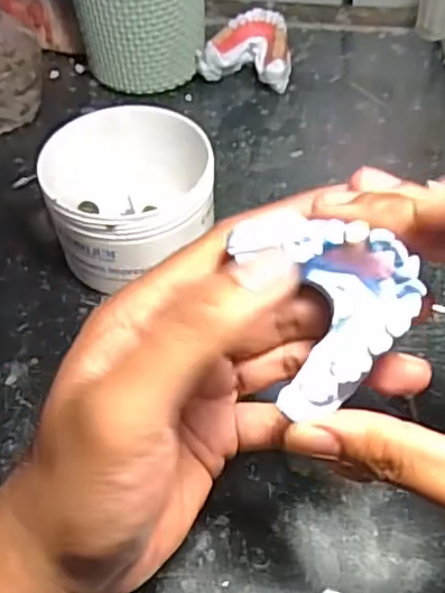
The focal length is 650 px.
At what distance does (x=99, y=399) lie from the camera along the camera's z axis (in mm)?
170

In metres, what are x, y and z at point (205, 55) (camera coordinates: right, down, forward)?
(-0.011, -0.163, 0.507)

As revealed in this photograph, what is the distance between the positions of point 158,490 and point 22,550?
46 mm

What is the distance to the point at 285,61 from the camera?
19.85 inches

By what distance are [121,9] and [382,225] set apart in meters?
0.337

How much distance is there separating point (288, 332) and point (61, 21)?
1.367 ft

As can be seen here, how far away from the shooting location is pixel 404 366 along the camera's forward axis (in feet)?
0.697

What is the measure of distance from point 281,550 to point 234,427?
0.081 metres

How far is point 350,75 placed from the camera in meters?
0.530

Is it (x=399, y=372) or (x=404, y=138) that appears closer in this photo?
(x=399, y=372)

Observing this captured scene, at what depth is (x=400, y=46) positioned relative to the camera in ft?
1.815

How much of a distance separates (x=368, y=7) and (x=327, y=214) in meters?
0.464

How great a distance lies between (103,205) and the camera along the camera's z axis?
1.384ft

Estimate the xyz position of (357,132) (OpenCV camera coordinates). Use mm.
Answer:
(94, -108, 486)

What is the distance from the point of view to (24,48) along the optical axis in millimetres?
473

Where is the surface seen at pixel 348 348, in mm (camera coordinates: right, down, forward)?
(39, 18, 202)

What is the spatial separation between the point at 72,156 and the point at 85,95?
0.154 meters

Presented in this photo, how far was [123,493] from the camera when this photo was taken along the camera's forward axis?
17.1 centimetres

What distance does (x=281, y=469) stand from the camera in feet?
0.988
